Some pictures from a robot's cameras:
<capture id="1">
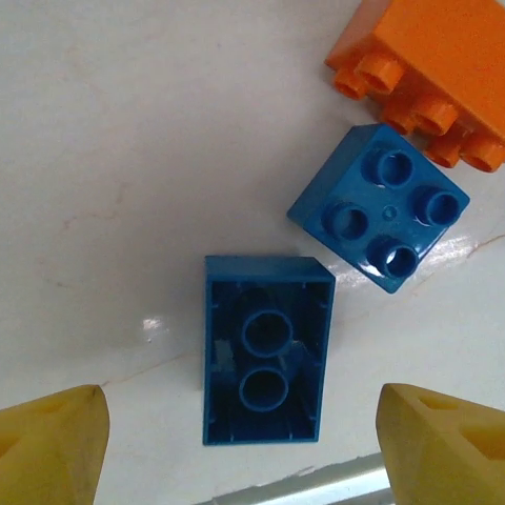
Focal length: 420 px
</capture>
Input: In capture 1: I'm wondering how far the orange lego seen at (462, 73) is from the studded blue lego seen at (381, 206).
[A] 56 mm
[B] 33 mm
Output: [B]
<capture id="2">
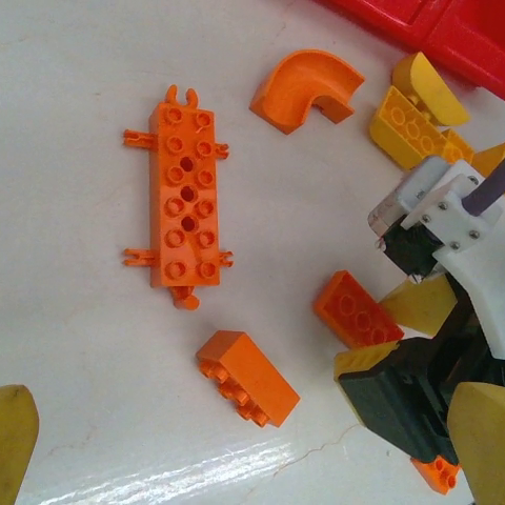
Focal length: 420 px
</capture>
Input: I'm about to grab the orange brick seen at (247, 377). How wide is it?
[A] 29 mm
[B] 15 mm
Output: [A]
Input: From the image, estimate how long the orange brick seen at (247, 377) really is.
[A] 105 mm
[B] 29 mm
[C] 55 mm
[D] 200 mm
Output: [C]
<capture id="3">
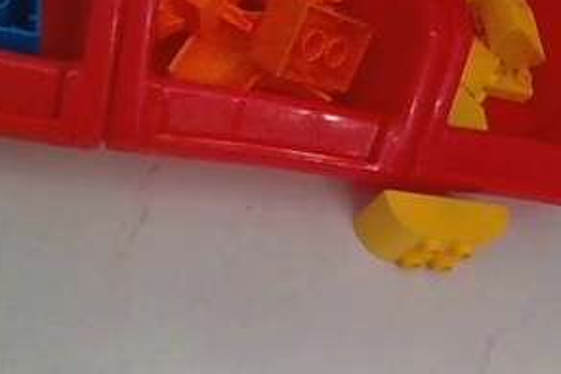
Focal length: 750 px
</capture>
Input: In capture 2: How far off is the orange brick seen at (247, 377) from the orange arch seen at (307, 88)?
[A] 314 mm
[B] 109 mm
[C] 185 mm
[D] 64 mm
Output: [C]
